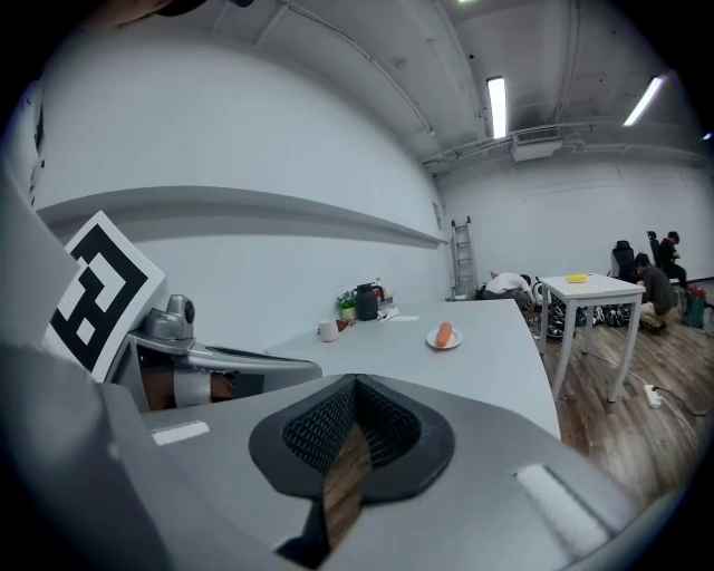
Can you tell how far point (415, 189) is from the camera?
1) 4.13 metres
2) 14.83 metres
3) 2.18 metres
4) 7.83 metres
3
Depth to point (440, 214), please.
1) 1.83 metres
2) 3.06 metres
2
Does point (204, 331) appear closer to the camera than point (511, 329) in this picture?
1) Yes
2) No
2
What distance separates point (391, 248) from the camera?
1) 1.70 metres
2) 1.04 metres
1
